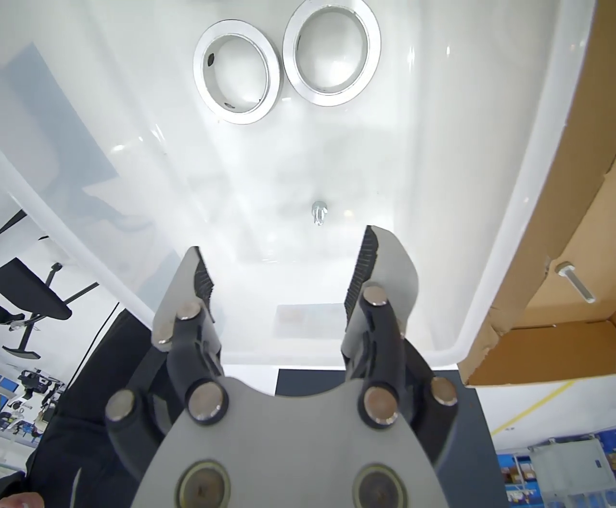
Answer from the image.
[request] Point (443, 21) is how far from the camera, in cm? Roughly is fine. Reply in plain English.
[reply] In this image, the depth of point (443, 21) is roughly 11cm.
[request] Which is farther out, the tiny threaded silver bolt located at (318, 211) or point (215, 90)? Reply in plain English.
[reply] Measured from the camera, the farther of the tiny threaded silver bolt located at (318, 211) and point (215, 90) is the tiny threaded silver bolt located at (318, 211).
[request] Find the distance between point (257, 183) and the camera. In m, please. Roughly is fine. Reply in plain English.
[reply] The depth of point (257, 183) is 0.18m.
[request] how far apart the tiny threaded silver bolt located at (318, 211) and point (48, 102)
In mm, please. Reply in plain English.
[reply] distance from the tiny threaded silver bolt located at (318, 211) to point (48, 102) is roughly 213mm
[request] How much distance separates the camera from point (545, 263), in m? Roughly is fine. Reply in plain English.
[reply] Seen from the camera, point (545, 263) lies at a depth of 0.12m.
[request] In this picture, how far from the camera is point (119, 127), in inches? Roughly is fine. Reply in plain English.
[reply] Point (119, 127) appears at a camera distance of 6in.
